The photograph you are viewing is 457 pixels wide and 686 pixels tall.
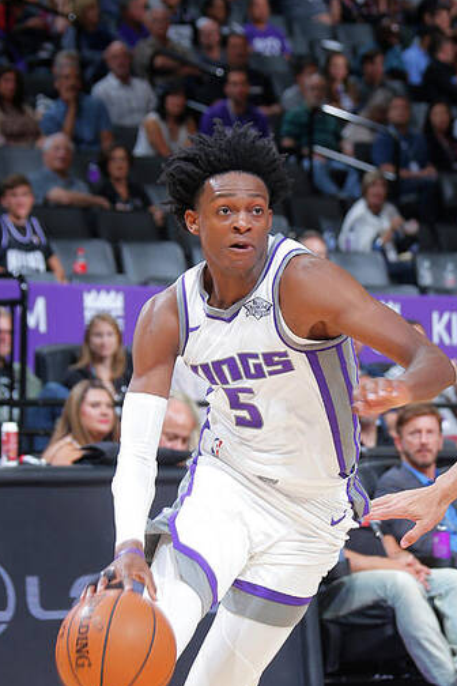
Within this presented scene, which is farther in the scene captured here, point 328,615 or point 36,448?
point 36,448

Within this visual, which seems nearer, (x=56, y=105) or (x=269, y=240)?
(x=269, y=240)

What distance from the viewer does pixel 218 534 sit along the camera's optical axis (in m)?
4.06

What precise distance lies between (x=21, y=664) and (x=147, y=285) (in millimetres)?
3978

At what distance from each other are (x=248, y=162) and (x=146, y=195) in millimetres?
7872

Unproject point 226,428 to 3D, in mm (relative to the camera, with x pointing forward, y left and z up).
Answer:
(4314, 6, -238)

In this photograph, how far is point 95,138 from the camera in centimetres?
1272

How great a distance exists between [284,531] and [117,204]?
778cm

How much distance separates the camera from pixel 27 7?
13663 millimetres

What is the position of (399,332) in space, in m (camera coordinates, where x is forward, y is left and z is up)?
(3.83, -0.42, 0.03)

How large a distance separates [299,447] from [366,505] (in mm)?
277

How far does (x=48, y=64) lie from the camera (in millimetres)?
13528

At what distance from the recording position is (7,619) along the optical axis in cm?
655

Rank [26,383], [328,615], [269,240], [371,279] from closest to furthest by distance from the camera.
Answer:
[269,240] < [328,615] < [26,383] < [371,279]

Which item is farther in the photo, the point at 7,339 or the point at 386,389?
the point at 7,339

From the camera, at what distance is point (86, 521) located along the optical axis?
6.86 m

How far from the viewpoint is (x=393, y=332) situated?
3833 millimetres

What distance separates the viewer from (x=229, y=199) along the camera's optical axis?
4.13 metres

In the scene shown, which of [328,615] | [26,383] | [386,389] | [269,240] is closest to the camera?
[386,389]

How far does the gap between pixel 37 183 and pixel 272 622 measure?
7.76 m

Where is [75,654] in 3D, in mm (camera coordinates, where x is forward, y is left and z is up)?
(3579, 358, -726)

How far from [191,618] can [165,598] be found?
85mm

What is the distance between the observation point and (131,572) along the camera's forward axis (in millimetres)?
3740
